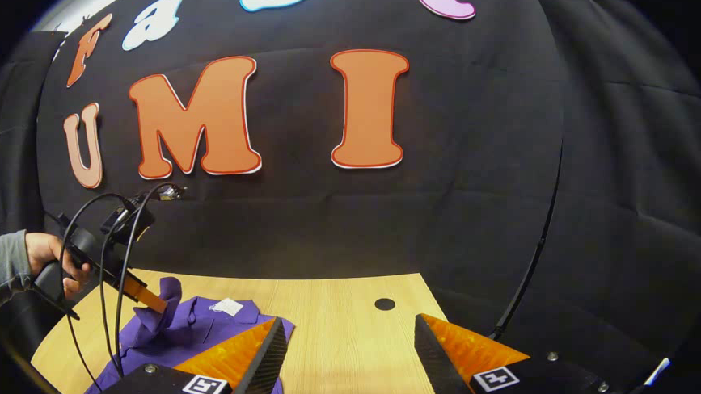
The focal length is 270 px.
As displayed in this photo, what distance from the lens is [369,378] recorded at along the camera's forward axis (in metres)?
0.382

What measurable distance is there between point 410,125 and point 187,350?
2.444 feet

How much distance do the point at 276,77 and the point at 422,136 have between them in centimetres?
35.6

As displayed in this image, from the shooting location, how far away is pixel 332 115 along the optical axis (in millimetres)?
531

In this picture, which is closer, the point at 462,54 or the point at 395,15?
the point at 395,15

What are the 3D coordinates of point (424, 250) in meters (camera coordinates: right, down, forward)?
(0.219, 0.178, 0.738)

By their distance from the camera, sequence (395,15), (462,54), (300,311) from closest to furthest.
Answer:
(395,15) < (462,54) < (300,311)

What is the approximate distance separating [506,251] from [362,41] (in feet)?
2.615

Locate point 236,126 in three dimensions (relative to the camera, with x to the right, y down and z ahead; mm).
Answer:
(-244, -177, 509)

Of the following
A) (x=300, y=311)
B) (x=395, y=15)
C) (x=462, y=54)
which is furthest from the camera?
(x=300, y=311)

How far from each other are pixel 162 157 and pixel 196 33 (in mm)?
359

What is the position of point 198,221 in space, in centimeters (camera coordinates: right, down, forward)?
(-41.0, 7.1, 61.9)

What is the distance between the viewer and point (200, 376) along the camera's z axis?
62mm

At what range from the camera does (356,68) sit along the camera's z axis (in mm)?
490

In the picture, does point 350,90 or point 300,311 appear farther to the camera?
point 300,311

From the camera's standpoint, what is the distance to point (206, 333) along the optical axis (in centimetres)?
45.5

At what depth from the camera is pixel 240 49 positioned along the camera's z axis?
0.444 meters

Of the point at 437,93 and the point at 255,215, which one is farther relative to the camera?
the point at 255,215

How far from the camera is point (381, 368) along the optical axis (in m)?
0.407

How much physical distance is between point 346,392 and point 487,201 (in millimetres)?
632

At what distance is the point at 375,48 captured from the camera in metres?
0.475

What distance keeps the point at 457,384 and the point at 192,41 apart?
730mm

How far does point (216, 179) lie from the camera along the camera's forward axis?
563 mm
